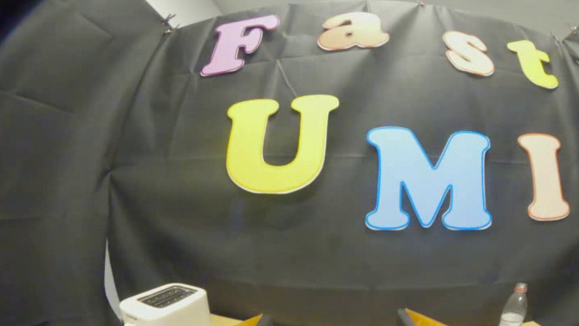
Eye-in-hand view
lens-to-pixel column 196, row 223 distance - 782 mm
camera range to pixel column 303, row 151 - 762 mm
pixel column 298, row 47 distance to camera - 909 mm
